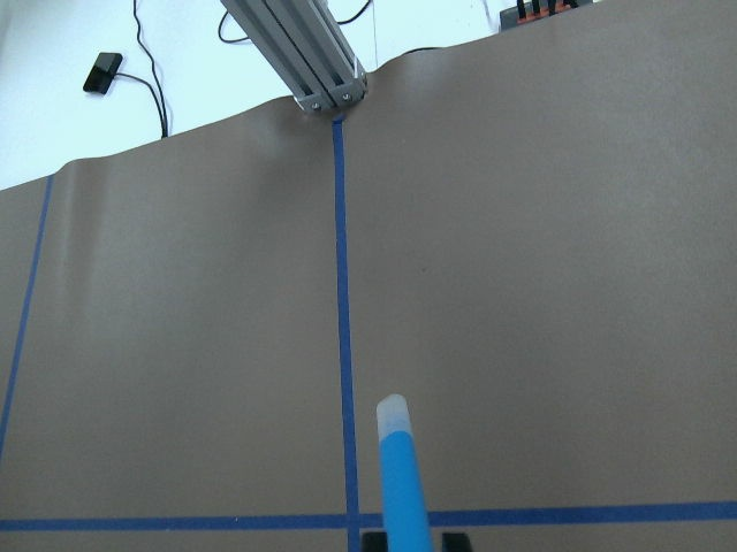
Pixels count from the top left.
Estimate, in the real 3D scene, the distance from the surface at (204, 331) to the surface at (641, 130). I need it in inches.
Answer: Looks like 16.4 inches.
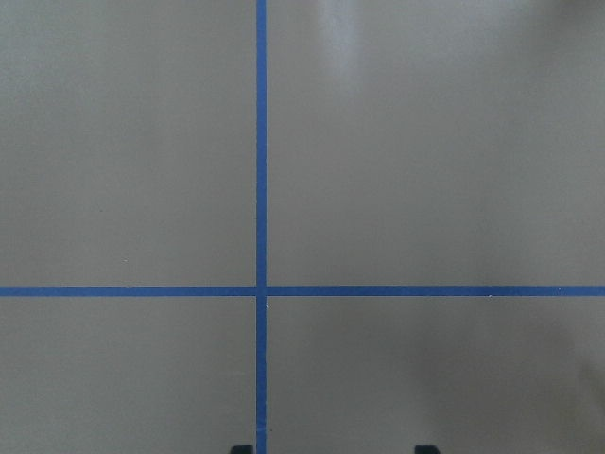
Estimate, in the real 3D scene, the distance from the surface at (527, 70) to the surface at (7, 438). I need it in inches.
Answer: Looks like 25.6 inches.
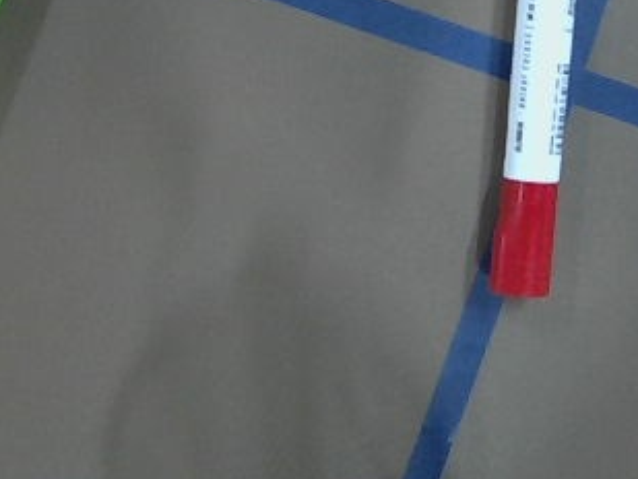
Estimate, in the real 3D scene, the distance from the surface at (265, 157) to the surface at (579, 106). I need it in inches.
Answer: Looks like 3.4 inches.
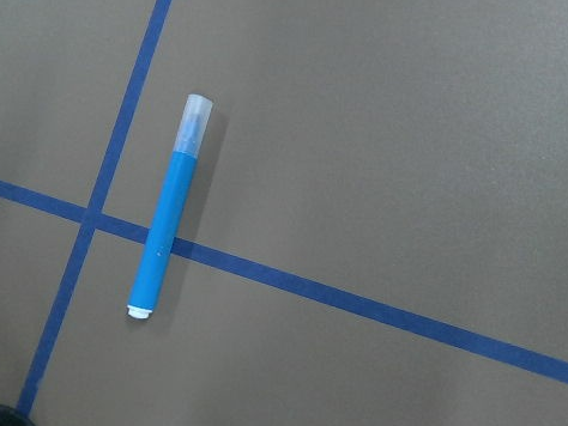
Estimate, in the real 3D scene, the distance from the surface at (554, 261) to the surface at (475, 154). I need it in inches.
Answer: Looks like 2.7 inches.
